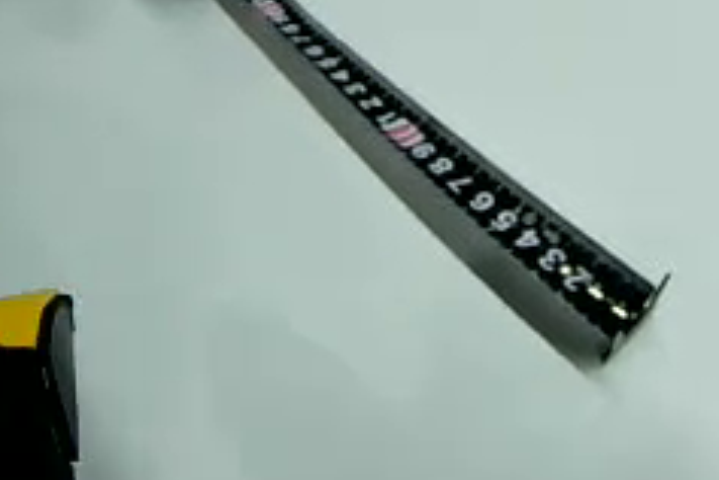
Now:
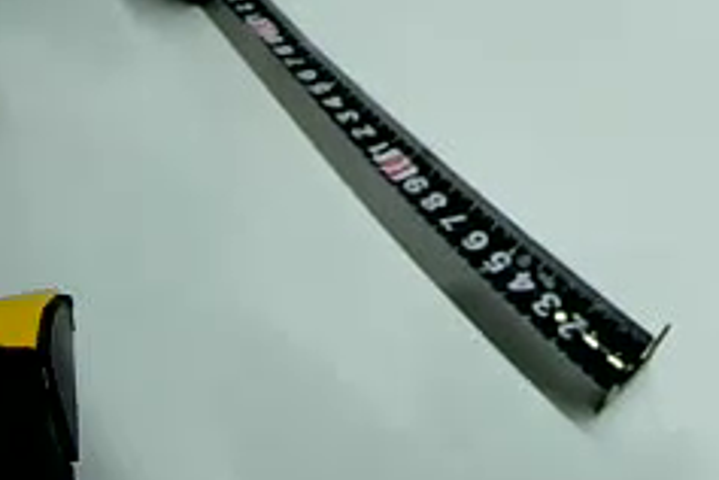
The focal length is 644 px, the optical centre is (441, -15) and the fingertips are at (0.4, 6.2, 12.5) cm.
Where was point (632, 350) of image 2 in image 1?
[635, 300]
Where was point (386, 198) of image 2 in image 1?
[395, 164]
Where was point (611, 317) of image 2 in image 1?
[614, 269]
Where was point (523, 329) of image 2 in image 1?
[530, 283]
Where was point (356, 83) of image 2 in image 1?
[362, 57]
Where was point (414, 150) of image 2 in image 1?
[420, 118]
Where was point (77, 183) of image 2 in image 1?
[89, 167]
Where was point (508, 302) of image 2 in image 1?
[515, 257]
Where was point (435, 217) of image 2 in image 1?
[443, 180]
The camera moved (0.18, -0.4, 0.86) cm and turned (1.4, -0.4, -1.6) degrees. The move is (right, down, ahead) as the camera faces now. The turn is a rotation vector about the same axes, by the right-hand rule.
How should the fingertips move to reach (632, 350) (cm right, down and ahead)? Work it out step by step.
In image 1: (635, 300)
Lens distortion: too large to triangulate
Depth: about 14.6 cm
Right of the camera: about 5.1 cm
Down from the camera: about 9.7 cm
Offset = (right, down, depth) - fingertips = (5.1, 9.7, 14.6) - (0.4, 6.2, 12.5) = (4.7, 3.5, 2.1) cm
Is that point where the fingertips would close? no
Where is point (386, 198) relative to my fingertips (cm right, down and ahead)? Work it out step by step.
In image 1: (395, 164)
Lens distortion: too large to triangulate
Depth: about 20.1 cm
Right of the camera: about -1.8 cm
Down from the camera: about 6.9 cm
Offset = (right, down, depth) - fingertips = (-1.8, 6.9, 20.1) - (0.4, 6.2, 12.5) = (-2.2, 0.7, 7.6) cm
Is that point where the fingertips would close? no
